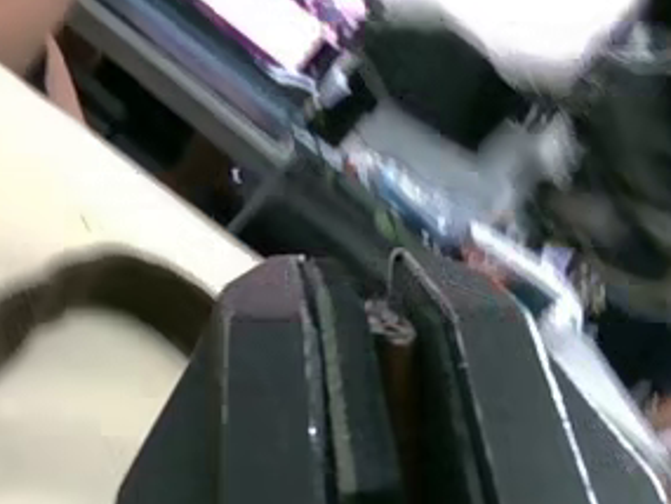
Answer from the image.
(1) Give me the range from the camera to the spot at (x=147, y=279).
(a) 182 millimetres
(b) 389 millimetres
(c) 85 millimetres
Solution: b
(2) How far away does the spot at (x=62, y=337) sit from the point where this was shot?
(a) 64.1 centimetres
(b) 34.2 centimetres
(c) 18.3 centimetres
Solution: b
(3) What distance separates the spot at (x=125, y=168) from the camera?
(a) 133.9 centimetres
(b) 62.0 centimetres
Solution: b
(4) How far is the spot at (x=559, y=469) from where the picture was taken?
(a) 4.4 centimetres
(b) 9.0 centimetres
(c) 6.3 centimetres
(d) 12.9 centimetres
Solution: c
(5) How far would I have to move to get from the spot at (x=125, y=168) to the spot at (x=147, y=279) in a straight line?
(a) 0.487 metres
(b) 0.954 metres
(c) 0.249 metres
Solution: c
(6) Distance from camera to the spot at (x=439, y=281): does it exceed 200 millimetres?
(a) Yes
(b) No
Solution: b
